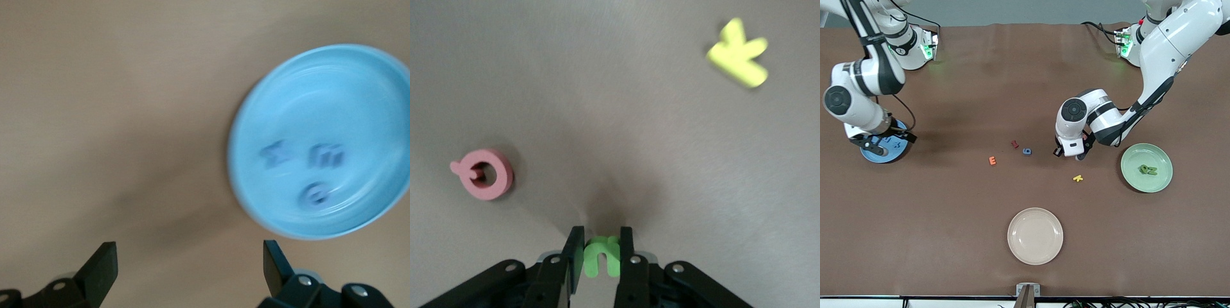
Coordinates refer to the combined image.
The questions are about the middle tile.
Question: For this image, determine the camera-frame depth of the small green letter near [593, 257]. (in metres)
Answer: Approx. 0.155 m.

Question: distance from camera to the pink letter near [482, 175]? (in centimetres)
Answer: Approx. 16.3 cm.

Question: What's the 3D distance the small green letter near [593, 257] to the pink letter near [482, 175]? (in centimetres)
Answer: Approx. 9.0 cm.

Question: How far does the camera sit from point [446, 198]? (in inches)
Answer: Approx. 6.7 in.

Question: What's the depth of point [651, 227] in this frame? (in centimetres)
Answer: Approx. 16.1 cm.

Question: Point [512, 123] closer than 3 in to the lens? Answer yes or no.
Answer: No.

